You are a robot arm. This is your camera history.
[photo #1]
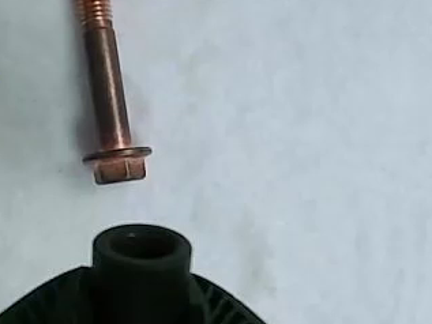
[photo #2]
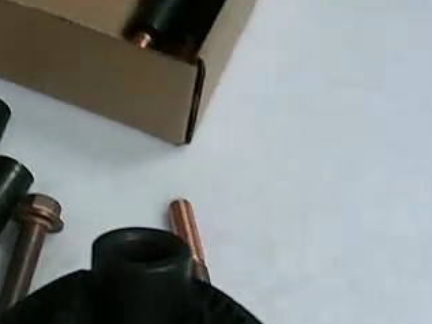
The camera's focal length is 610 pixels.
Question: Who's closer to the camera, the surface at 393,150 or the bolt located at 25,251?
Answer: bolt located at 25,251

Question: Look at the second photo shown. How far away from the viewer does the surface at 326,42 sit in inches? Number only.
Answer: 12.3

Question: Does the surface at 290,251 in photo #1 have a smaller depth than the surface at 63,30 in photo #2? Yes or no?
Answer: yes

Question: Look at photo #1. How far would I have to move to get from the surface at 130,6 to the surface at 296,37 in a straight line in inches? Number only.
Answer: 2.1

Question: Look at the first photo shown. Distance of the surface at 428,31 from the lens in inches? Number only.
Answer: 8.1

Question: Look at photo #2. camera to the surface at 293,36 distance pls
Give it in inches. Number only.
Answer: 12.3

